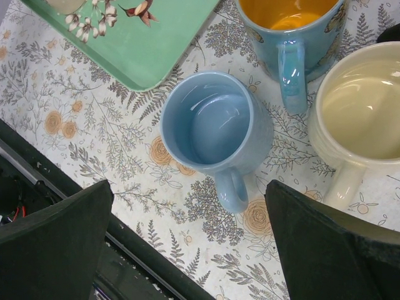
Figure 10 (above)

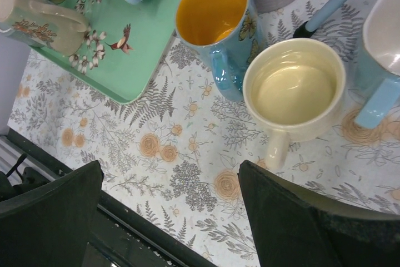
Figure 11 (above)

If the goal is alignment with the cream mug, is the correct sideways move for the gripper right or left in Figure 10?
Right.

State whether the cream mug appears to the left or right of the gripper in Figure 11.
Right.

